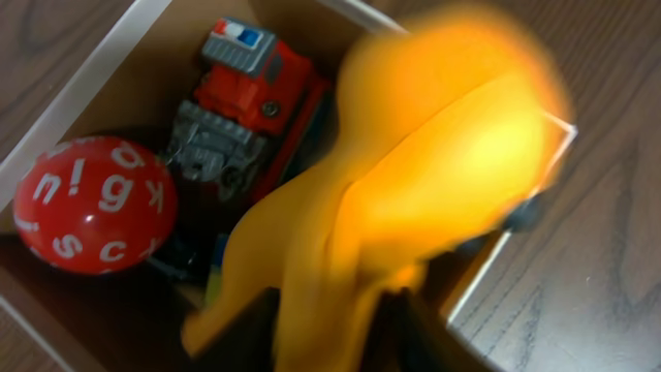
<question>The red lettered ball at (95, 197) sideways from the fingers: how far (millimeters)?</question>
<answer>95 mm left to line up with the red lettered ball at (95, 197).</answer>
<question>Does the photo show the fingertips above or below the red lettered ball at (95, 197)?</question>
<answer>The fingertips appear below the red lettered ball at (95, 197) in the photo.</answer>
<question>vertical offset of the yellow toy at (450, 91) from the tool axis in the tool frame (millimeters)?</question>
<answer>The TCP, moving up or down in the gripper frame to center on the yellow toy at (450, 91), needs to go 56 mm up.</answer>
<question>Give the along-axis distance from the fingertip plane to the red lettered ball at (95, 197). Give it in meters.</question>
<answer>0.048 m along the approach axis.</answer>
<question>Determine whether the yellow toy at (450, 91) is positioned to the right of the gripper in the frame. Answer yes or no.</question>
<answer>Yes.</answer>
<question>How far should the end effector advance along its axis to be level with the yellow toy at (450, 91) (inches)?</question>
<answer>0.7 in along the approach axis.</answer>
